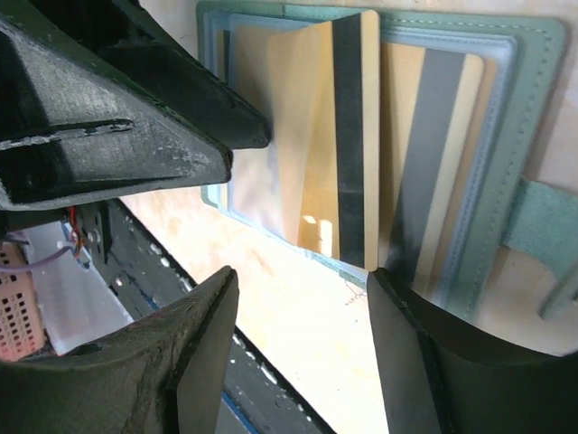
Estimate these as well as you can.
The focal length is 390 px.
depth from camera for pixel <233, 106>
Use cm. 16.5
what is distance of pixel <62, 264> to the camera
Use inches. 21.9
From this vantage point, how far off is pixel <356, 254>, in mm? 148
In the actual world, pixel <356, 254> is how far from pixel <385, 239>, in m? 0.013
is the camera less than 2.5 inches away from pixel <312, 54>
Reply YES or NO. NO
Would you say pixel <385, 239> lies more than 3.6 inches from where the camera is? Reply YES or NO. YES
